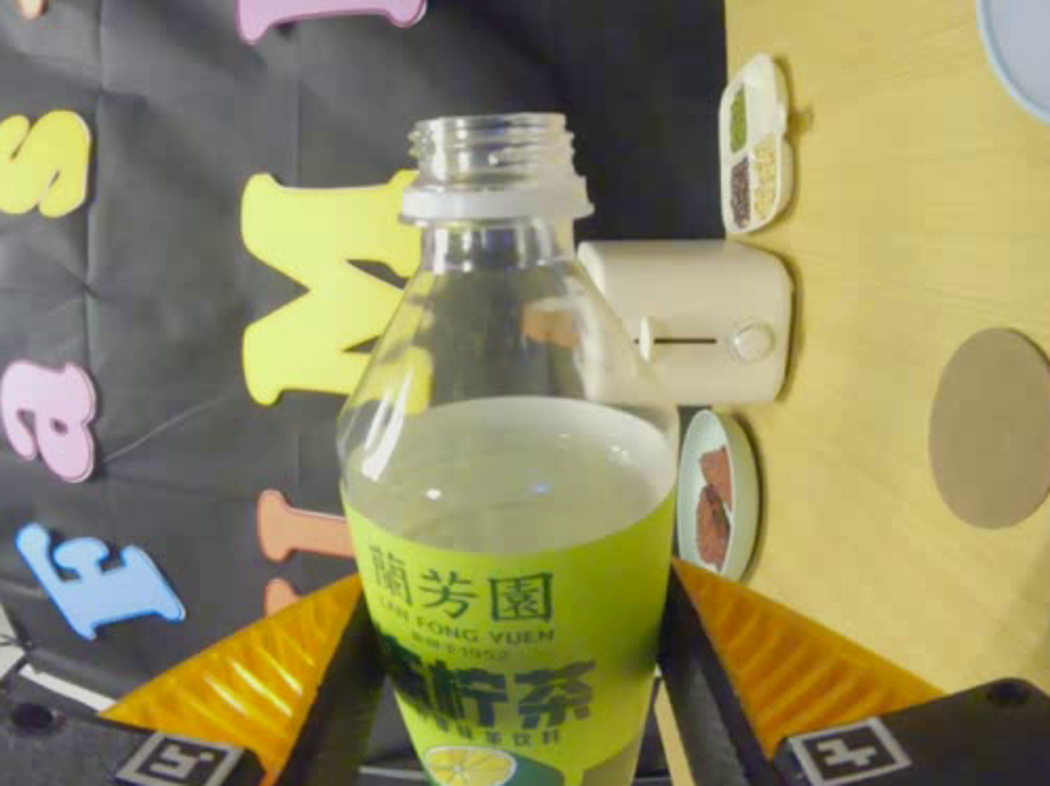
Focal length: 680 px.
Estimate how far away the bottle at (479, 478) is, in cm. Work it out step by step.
Physical span ~ 5.0 cm
Edges: (342, 478), (675, 478)
Apparent span = 675 - 342 = 333 px
Depth = focal length * physical span / apparent span = 680 * 5.0 / 333 = 10.2 cm
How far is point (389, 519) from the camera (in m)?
0.092
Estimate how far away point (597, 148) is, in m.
0.802
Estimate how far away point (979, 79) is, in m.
0.279
